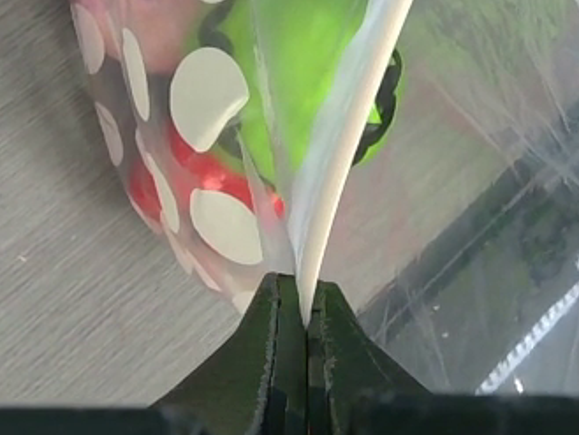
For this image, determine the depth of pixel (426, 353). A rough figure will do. about 20 in
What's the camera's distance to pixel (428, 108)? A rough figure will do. about 17 in
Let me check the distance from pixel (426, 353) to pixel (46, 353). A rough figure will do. about 11 in
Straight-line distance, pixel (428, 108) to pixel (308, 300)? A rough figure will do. about 13 in
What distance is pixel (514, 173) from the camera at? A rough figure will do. about 19 in
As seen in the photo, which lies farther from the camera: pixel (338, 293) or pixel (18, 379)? pixel (18, 379)
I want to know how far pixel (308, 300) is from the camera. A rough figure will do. about 5 in
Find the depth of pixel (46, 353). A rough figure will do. about 14 in
